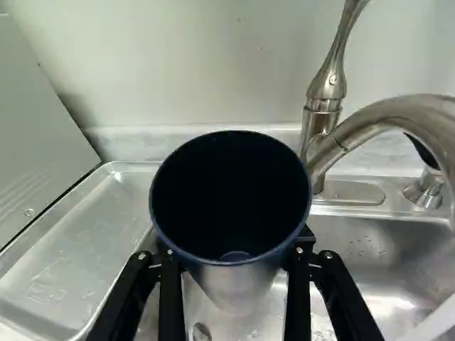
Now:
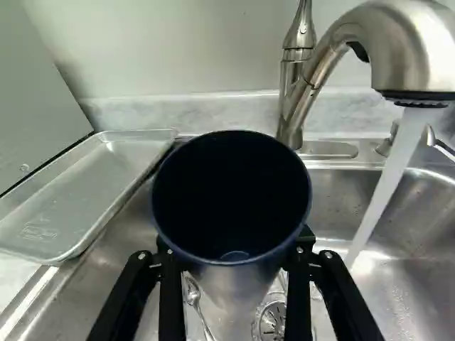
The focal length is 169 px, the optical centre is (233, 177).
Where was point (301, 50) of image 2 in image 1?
[328, 101]
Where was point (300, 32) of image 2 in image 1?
[329, 82]
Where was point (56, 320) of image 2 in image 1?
out of view
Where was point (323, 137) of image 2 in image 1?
[342, 172]
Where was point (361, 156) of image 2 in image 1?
[387, 204]
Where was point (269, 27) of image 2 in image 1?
[287, 61]
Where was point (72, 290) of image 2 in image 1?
out of view
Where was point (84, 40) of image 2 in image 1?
[90, 71]
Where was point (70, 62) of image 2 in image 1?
[76, 91]
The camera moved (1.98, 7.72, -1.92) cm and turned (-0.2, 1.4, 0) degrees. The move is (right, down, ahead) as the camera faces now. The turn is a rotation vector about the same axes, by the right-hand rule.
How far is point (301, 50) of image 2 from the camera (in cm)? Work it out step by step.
In image 1: (328, 101)
Lens distortion: small
Corrected for the turn = (328, 101) rotated by (0.2, -1.4, 0) degrees = (323, 101)
Parallax in y = 101 - 50 = 51 px
Pixels from centre = 101 - 177 = -76 px
Depth = (focal length · move down - pixels from centre · move ahead) / parallax = (169 · 7.72 - (-76) · (-1.92)) / 51 = (1304.68 - 145.92) / 51 = 1158.76 / 51 = 22.7 cm
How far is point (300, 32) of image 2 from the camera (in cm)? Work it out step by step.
In image 1: (329, 82)
Lens distortion: small
Corrected for the turn = (329, 82) rotated by (0.2, -1.4, 0) degrees = (324, 83)
Parallax in y = 83 - 32 = 51 px
Pixels from centre = 83 - 177 = -94 px
Depth = (focal length · move down - pixels from centre · move ahead) / parallax = (169 · 7.72 - (-94) · (-1.92)) / 51 = (1304.68 - 180.48) / 51 = 1124.2 / 51 = 22.0 cm
